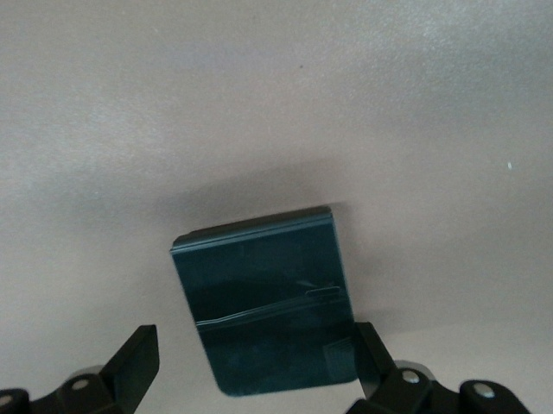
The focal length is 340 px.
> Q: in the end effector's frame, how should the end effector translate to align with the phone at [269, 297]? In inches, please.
0.3 in right; 0.9 in up
